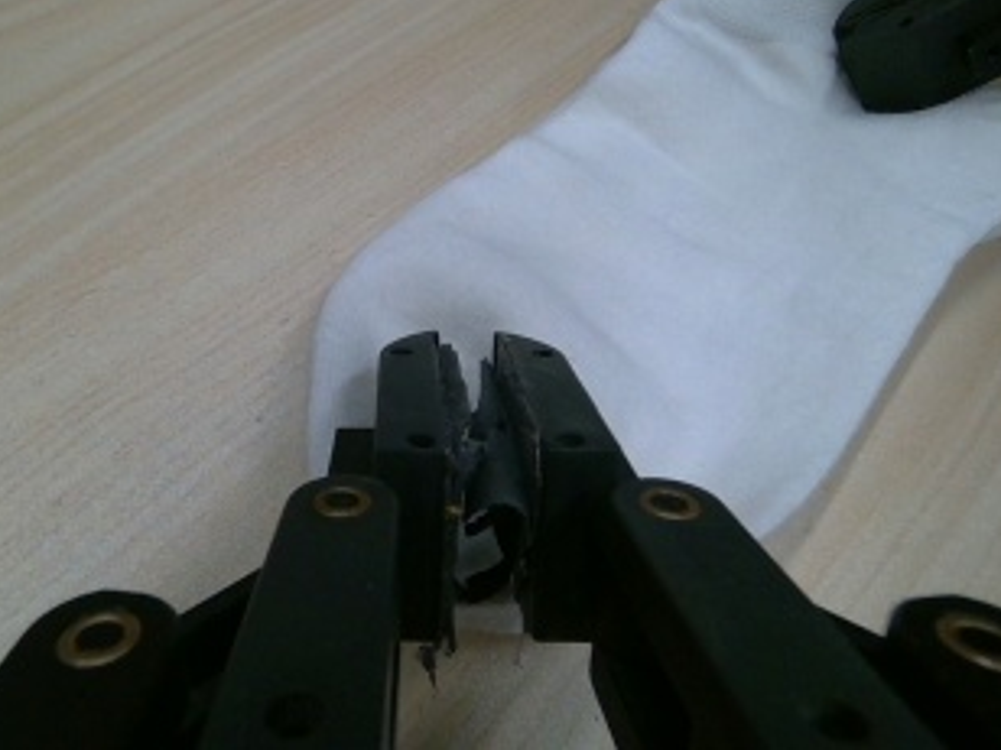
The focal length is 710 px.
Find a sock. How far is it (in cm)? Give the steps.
Position in the image: (713, 235)
Endpoints: (510, 144), (861, 423)
Size in pixels = sqrt((861 - 510)^2 + (423 - 144)^2) = 448 px
Actual size ≈ 8.7 cm
Depth = focal length * actual size / size in pixels = 710 * 8.7 / 448 = 13.8 cm
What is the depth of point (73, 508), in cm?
10.7
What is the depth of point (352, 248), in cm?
13.6
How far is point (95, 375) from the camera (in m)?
0.118
